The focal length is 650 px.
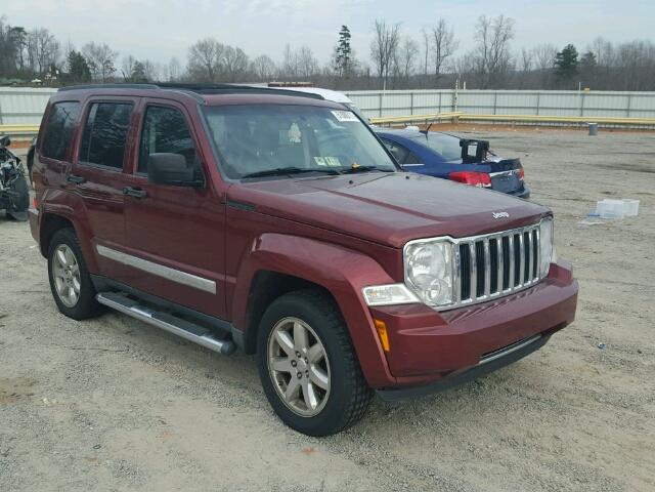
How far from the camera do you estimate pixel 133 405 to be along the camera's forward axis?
431 centimetres

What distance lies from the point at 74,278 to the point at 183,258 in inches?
74.7

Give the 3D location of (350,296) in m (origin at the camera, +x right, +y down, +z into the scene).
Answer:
(0.12, 0.26, 3.37)

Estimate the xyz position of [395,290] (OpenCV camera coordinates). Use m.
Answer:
(0.35, 0.23, 3.38)

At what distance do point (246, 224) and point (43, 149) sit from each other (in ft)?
10.5

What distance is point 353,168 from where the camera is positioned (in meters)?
4.89

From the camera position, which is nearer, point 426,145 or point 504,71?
point 426,145

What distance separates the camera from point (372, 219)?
3541 mm

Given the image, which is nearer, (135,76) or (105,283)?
(105,283)

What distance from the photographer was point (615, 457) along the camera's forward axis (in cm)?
366

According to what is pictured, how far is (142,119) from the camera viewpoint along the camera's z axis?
4.93m

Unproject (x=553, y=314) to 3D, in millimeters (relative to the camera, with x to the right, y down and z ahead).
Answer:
(1359, 410, 3920)

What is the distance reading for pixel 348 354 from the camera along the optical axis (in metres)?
3.51

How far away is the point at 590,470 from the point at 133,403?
284 centimetres

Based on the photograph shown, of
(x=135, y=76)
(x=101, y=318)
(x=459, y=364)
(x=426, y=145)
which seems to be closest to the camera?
(x=459, y=364)

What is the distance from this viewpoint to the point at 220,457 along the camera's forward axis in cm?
368

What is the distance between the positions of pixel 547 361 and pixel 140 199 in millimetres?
3308

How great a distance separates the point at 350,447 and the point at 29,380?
2.48 m

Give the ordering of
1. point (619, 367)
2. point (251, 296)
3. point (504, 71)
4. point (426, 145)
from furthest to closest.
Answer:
point (504, 71) → point (426, 145) → point (619, 367) → point (251, 296)

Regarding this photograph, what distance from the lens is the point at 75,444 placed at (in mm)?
3822

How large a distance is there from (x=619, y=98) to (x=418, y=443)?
126 ft

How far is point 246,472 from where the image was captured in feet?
11.6

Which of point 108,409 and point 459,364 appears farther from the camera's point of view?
point 108,409
